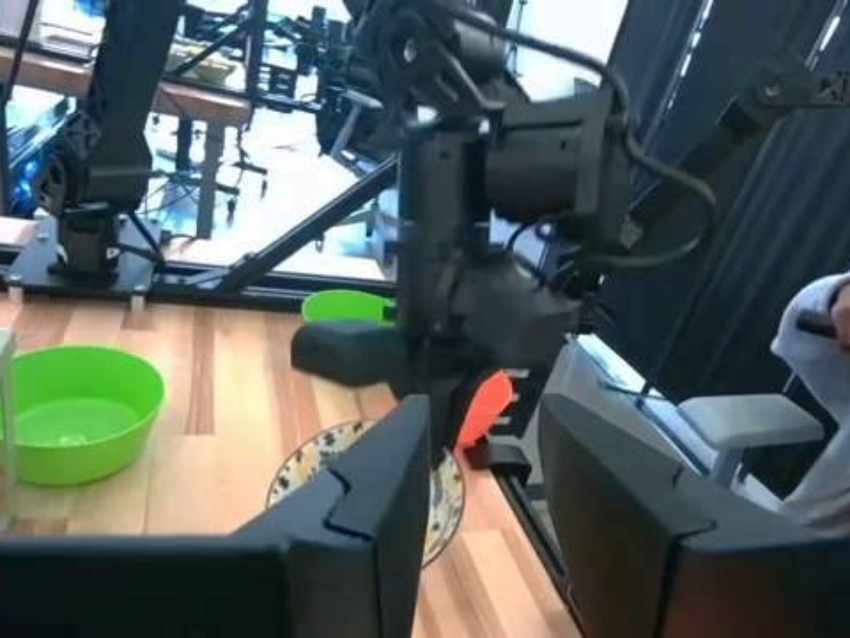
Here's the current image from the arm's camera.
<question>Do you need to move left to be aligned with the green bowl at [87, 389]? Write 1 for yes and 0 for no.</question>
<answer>1</answer>
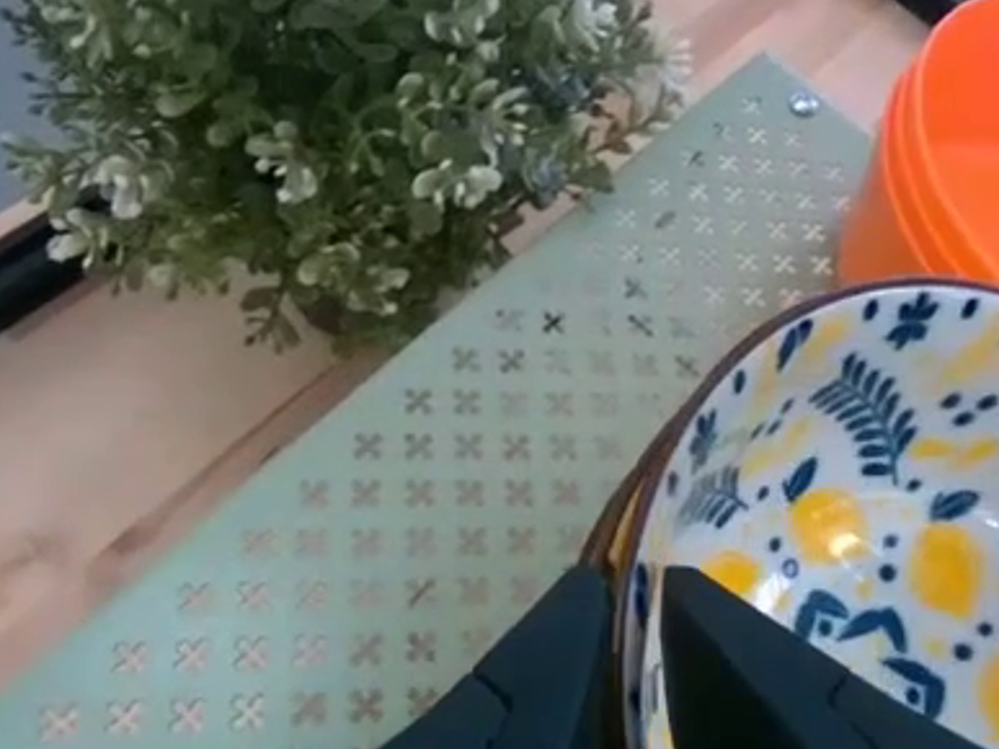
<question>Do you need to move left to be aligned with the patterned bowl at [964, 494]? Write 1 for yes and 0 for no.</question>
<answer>0</answer>
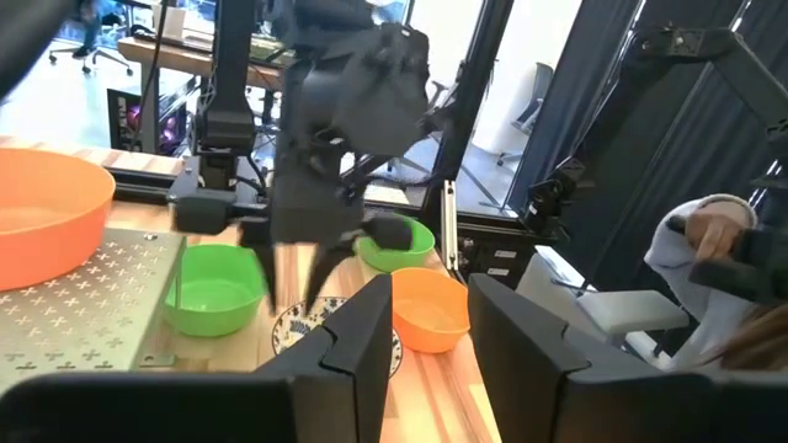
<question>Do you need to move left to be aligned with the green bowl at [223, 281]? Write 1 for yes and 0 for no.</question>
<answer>1</answer>
